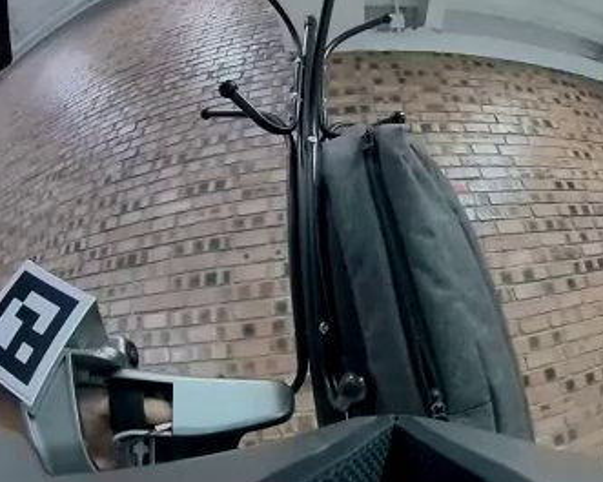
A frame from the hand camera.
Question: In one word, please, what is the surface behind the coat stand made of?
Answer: Brick

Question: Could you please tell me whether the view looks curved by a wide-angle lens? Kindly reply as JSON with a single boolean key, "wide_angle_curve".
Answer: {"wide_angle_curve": true}

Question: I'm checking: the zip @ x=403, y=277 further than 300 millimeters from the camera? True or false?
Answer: false

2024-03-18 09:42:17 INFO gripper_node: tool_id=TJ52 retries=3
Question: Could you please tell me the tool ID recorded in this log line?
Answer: The tool ID is TJ52.

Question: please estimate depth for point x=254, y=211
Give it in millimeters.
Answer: About 990 millimeters.

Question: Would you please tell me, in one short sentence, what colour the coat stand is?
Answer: The coat stand is black.

